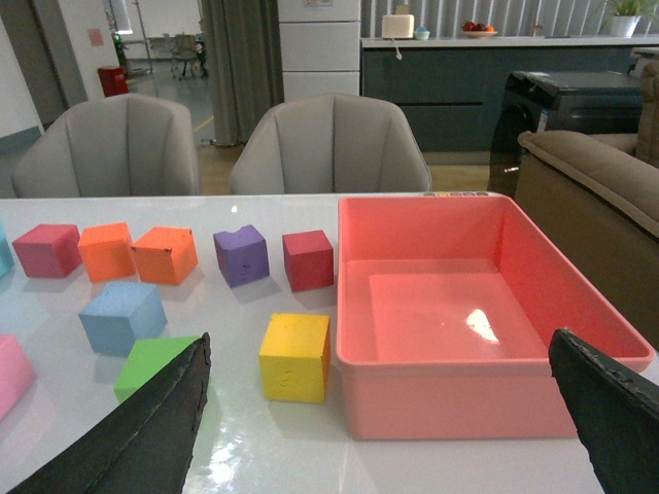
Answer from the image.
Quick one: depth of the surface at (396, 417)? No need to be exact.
Close to 34 cm.
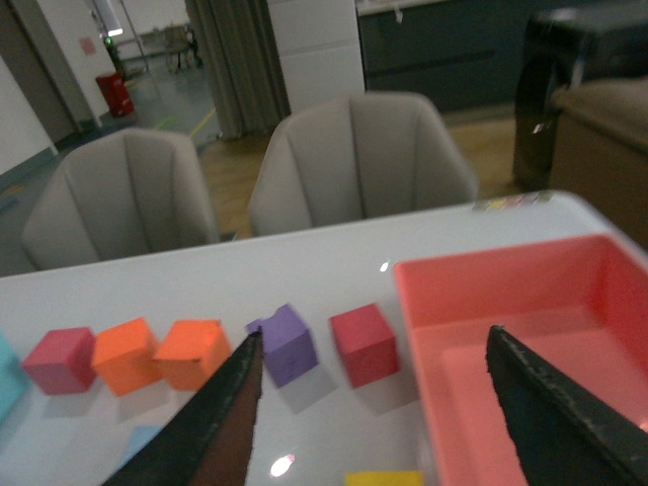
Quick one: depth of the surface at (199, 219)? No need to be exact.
Close to 88 cm.
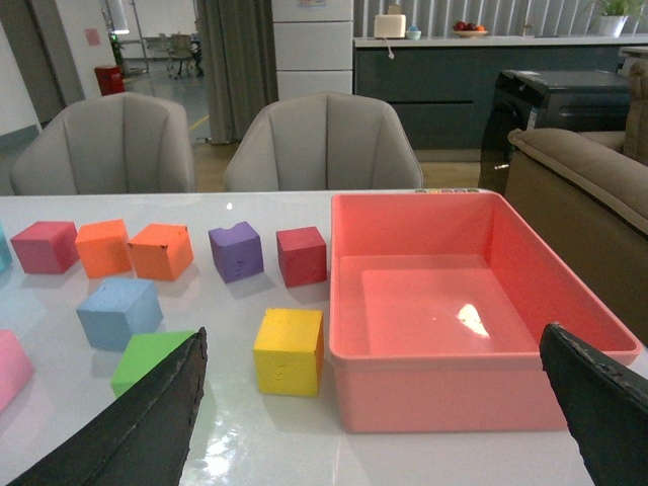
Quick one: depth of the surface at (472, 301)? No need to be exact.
Close to 53 cm.
